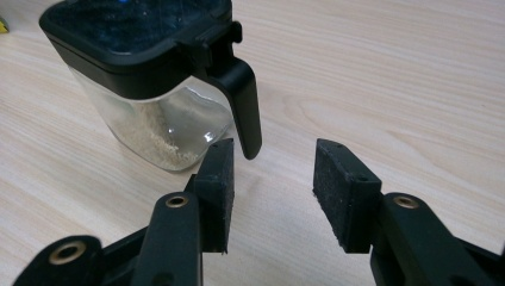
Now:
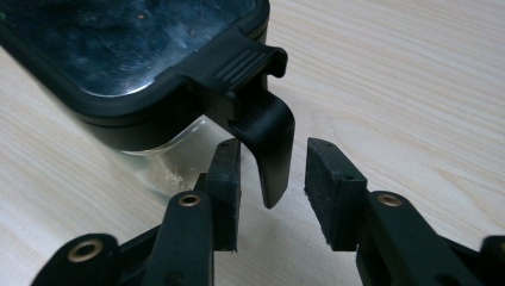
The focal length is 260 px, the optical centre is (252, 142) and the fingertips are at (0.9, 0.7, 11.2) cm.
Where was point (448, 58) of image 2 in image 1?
[394, 51]
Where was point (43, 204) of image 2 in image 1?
[66, 180]
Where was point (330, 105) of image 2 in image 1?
[298, 91]
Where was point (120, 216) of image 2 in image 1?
[129, 183]
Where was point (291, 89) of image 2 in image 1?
[265, 83]
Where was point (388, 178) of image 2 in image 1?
[349, 140]
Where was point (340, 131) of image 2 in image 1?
[307, 109]
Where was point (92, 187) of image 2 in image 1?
[105, 165]
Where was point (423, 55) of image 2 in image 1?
[373, 50]
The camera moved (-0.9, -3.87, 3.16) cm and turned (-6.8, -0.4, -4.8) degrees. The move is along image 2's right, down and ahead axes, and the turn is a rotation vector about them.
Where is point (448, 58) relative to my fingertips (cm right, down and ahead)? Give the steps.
Same point in image 1: (394, 51)
Lens distortion: small
With the camera's turn undone = (394, 51) rotated by (6.8, 0.4, 4.8) degrees = (412, 28)
Shift in x = 412 − 448 = -36 px
Pixels from centre = 412 − 252 = 160 px
Depth = (focal length × move right − pixels from centre × move ahead) ÷ shift = (260 × (-0.9) − 160 × 3.16) ÷ (-36) = (-234 − 505.6) ÷ (-36) = -739.6 ÷ (-36) = 20.5 cm
Right of the camera ≈ 15.7 cm
Down from the camera ≈ -6.7 cm
Offset = (right, down, depth) − fingertips = (15.7, -6.7, 20.5) − (0.9, 0.7, 11.2) = (14.8, -7.4, 9.3) cm
Between the fingers? no
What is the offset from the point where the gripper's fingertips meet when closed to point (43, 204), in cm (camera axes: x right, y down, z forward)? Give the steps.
Same point in image 1: (66, 180)
Lens distortion: small
With the camera's turn undone = (66, 180) rotated by (6.8, 0.4, 4.8) degrees = (69, 133)
Shift in y = 133 − 204 = -71 px
Pixels from centre = 133 − 142 = -9 px
Depth = (focal length × move down − pixels from centre × move ahead) ÷ shift = (260 × (-3.87) − (-9) × 3.16) ÷ (-71) = (-1006.2 − (-28.44)) ÷ (-71) = -977.76 ÷ (-71) = 13.8 cm
Right of the camera = (x − centre x) × depth ÷ focal length = (43 − 252) × 13.8 ÷ 260 = -11.1 cm
Down from the camera = (y − centre y) × depth ÷ focal length = (204 − 142) × 13.8 ÷ 260 = 3.3 cm
Offset = (right, down, depth) − fingertips = (-11.1, 3.3, 13.8) − (0.9, 0.7, 11.2) = (-12.0, 2.6, 2.6) cm
Between the fingers? no
